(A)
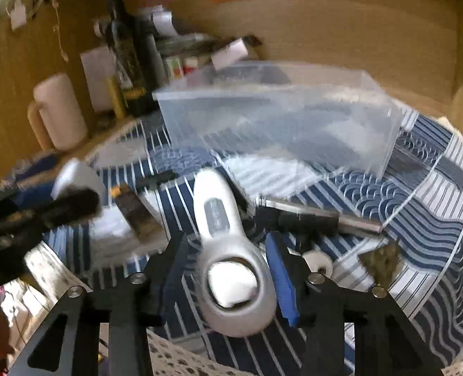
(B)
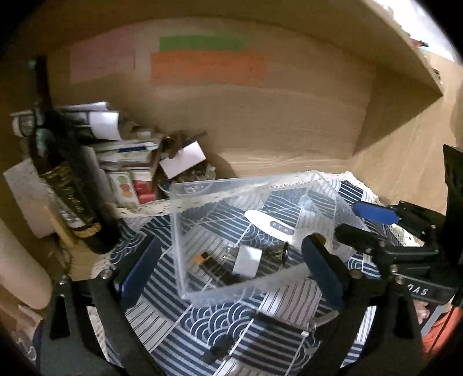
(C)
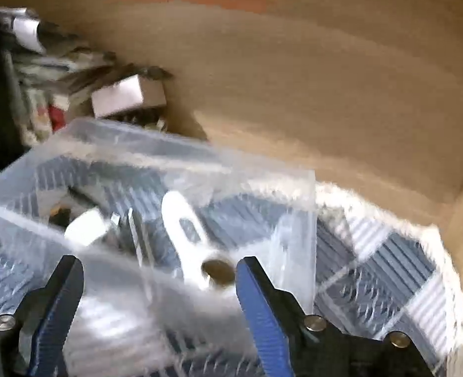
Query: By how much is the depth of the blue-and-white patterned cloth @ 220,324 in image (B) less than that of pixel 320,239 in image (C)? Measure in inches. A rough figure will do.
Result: 6
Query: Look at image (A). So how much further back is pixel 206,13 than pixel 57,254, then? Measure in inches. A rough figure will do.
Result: 8
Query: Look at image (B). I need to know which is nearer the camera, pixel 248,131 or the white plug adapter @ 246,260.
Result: white plug adapter @ 246,260
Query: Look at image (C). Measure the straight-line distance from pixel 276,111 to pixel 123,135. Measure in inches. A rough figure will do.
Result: 7
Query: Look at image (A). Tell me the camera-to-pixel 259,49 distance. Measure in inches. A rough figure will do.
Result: 15
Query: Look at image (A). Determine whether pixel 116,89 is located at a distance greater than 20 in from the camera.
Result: No
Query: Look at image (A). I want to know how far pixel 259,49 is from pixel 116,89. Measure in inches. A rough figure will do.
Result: 12
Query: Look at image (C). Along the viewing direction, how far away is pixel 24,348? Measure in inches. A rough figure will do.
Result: 2
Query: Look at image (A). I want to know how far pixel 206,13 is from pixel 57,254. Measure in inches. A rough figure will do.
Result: 19
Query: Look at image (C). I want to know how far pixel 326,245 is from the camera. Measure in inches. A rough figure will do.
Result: 12
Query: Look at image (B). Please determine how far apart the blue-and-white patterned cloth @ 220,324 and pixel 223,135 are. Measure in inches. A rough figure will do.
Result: 13
